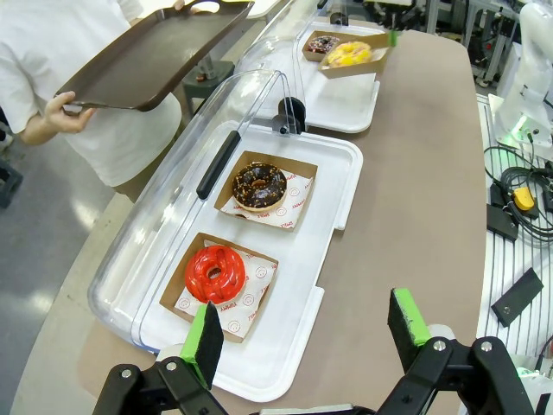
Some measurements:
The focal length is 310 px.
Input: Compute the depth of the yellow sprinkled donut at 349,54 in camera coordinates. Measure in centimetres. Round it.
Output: around 57cm
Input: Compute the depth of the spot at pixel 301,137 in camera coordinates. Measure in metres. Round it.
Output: around 0.58m
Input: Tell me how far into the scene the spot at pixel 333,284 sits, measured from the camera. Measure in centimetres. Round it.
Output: around 45cm
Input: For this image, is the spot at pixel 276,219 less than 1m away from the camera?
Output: yes
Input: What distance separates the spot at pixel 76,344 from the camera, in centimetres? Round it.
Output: around 125cm
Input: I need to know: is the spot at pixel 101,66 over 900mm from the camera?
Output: no
